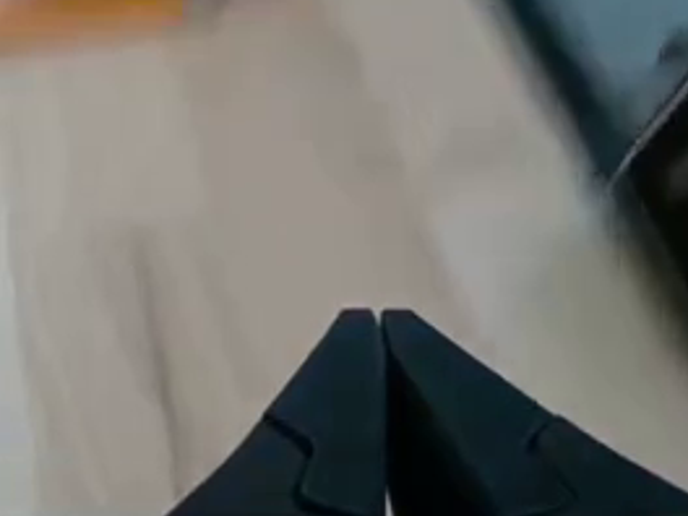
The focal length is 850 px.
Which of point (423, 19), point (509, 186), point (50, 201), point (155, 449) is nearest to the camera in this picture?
point (155, 449)

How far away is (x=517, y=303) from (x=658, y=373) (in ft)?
0.11

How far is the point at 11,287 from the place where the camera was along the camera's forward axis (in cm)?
17.5

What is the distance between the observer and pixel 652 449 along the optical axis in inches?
7.02

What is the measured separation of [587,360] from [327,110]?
0.09 meters

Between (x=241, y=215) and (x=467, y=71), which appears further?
(x=467, y=71)

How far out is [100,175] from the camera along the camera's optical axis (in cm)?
19.1

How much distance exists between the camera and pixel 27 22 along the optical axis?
8.29 inches

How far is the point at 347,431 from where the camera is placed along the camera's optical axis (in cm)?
7.4

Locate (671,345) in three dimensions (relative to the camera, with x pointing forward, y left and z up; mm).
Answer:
(191, -71, -19)

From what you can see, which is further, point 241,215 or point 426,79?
point 426,79

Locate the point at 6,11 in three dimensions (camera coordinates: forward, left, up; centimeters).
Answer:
(21.1, 8.8, 6.4)

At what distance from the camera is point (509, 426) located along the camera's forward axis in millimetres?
74

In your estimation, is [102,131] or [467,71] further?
[467,71]

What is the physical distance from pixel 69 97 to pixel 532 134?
0.382ft

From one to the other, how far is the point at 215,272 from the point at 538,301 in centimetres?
7.2

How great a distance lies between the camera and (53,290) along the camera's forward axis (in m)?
0.18

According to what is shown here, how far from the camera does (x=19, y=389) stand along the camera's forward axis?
0.16 m

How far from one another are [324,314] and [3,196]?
76mm

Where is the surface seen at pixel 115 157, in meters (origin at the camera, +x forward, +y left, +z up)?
(0.194, 0.054, 0.024)

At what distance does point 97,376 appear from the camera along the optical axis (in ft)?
0.55

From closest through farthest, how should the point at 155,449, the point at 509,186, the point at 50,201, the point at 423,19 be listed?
1. the point at 155,449
2. the point at 50,201
3. the point at 509,186
4. the point at 423,19

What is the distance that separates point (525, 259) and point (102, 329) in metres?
0.10
